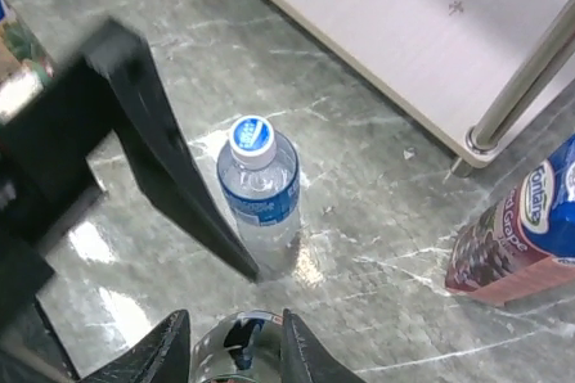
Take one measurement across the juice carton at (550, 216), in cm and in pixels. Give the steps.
True span: about 8.1 cm
Edge pixels: (536, 169), (570, 280)
Span in the image = sqrt((570 - 536)^2 + (280 - 169)^2) = 116 px
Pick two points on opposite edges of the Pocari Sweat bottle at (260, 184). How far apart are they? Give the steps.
True span: about 5.8 cm
Edge pixels: (221, 184), (299, 184)
Span in the image = 299 - 221 = 78 px
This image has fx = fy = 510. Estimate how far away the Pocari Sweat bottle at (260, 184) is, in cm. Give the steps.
Distance = focal length * true span / span in the image = 510 * 5.8 / 78 = 37.9 cm
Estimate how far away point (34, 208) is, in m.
0.22
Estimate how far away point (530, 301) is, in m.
0.49
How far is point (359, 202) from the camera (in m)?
0.53
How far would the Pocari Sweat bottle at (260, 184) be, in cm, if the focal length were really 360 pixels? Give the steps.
Distance = focal length * true span / span in the image = 360 * 5.8 / 78 = 26.8 cm
